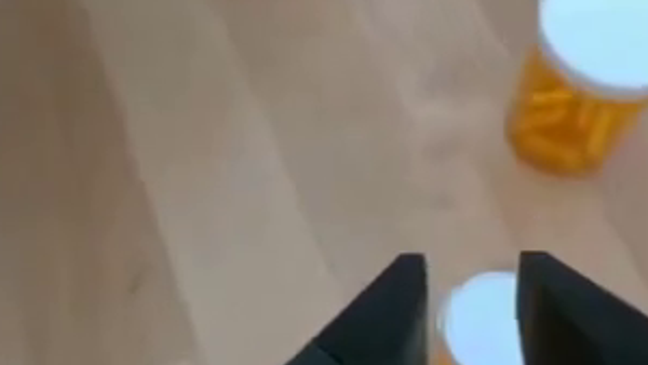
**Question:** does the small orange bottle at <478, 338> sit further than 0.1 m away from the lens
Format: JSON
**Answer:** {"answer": true}

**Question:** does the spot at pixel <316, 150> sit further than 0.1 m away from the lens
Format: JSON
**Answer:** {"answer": true}

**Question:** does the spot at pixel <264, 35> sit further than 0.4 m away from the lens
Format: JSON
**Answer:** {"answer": false}

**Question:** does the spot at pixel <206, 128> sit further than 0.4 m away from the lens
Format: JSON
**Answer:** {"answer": false}

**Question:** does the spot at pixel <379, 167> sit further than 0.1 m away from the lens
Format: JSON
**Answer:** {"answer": true}

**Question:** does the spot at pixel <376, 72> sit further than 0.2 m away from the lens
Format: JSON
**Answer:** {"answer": true}

